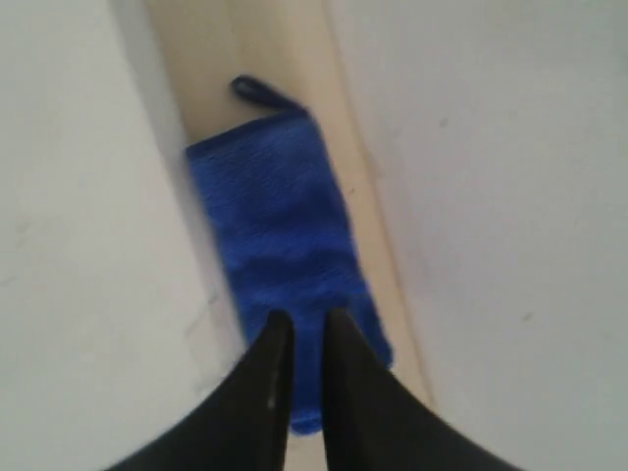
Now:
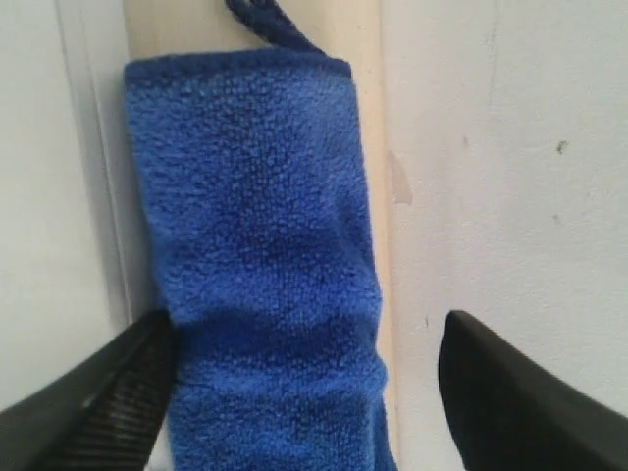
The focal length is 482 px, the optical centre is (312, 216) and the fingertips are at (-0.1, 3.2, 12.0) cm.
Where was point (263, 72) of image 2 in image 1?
[246, 136]
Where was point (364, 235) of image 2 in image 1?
[331, 203]
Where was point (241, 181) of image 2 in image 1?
[247, 191]
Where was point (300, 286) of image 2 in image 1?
[291, 237]
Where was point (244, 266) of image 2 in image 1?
[258, 234]
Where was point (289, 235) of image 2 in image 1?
[278, 212]
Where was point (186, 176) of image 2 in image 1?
[220, 196]
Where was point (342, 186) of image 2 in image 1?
[309, 179]
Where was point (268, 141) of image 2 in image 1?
[256, 168]
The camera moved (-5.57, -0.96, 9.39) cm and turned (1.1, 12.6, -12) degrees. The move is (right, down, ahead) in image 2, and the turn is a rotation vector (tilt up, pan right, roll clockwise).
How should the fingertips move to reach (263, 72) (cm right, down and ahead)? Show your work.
Same point in image 1: (246, 136)
Lens distortion: small
With the camera's turn undone = (246, 136) rotated by (-1.1, -12.6, 12) degrees = (153, 118)
Disparity in x = 153 − 263 = -110 px
Pixels from centre = 153 − 312 = -159 px
Depth = (focal length × move right − pixels from centre × move ahead) / disparity = (482 × (-5.57) − (-159) × 9.39) / (-110) = (-2684.74 − (-1493.01)) / (-110) = -1191.73 / (-110) = 10.8 cm
Right of the camera = (x − centre x) × depth / focal length = (263 − 312) × 10.8 / 482 = -1.1 cm
Down from the camera = (y − centre y) × depth / focal length = (72 − 216) × 10.8 / 482 = -3.2 cm
Offset = (right, down, depth) − fingertips = (-1.1, -3.2, 10.8) − (-0.1, 3.2, 12.0) = (-1.0, -6.4, -1.2) cm
Between the fingers? no
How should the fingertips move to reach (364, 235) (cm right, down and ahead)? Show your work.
Same point in image 1: (331, 203)
Lens distortion: small
With the camera's turn undone = (331, 203) rotated by (-1.1, -12.6, 12) degrees = (226, 205)
Disparity in x = 226 − 364 = -138 px
Pixels from centre = 226 − 312 = -86 px
Depth = (focal length × move right − pixels from centre × move ahead) / disparity = (482 × (-5.57) − (-86) × 9.39) / (-138) = (-2684.74 − (-807.54)) / (-138) = -1877.2 / (-138) = 13.6 cm
Right of the camera = (x − centre x) × depth / focal length = (364 − 312) × 13.6 / 482 = 1.5 cm
Down from the camera = (y − centre y) × depth / focal length = (235 − 216) × 13.6 / 482 = 0.5 cm
Offset = (right, down, depth) − fingertips = (1.5, 0.5, 13.6) − (-0.1, 3.2, 12.0) = (1.6, -2.7, 1.6) cm
Between the fingers? no
